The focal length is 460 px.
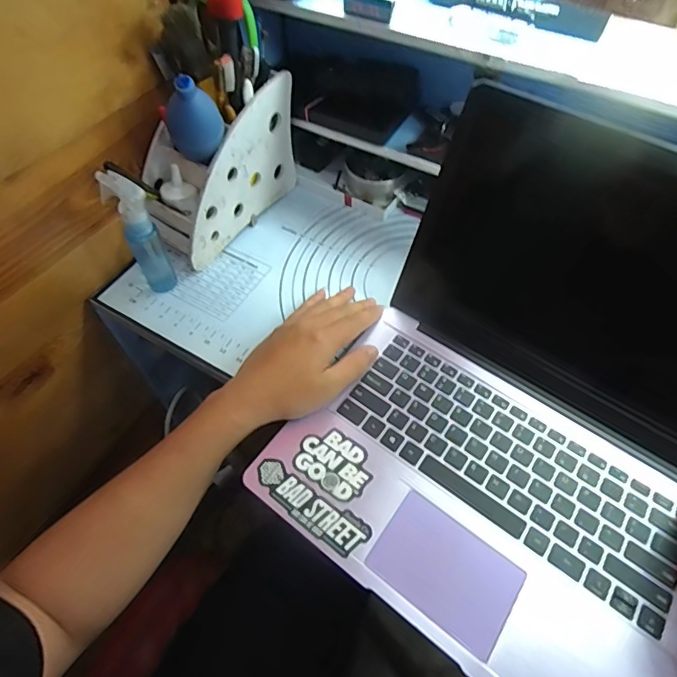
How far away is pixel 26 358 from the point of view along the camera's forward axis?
0.452 metres

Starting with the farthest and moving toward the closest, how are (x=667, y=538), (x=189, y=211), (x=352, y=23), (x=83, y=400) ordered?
1. (x=83, y=400)
2. (x=189, y=211)
3. (x=352, y=23)
4. (x=667, y=538)

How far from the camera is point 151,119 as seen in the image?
0.444m

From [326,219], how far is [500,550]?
38.8 centimetres

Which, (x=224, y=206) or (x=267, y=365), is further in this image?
(x=224, y=206)

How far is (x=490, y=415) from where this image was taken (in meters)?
0.404

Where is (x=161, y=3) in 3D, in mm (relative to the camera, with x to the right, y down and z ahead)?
(-159, -301, 400)

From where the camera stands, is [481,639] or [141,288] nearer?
[481,639]

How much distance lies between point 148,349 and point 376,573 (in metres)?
0.377

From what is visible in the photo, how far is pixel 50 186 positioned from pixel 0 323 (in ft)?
0.433

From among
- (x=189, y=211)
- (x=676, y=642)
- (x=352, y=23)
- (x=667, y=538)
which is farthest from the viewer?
(x=189, y=211)

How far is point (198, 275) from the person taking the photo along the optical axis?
1.634 feet

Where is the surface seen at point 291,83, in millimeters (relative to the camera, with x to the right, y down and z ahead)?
(-50, -268, 472)

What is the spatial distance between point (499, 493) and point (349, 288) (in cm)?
24.4

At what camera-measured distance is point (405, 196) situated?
546 millimetres

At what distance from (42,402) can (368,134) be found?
0.459 meters

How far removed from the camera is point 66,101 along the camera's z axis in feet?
1.221

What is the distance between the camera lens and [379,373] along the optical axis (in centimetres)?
42.4

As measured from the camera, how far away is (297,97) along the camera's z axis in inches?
19.46

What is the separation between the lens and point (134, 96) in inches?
16.44

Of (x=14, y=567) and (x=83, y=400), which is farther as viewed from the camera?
(x=83, y=400)

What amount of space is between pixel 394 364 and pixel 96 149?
33.9 cm

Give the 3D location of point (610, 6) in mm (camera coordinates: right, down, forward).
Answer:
(165, -202, 273)
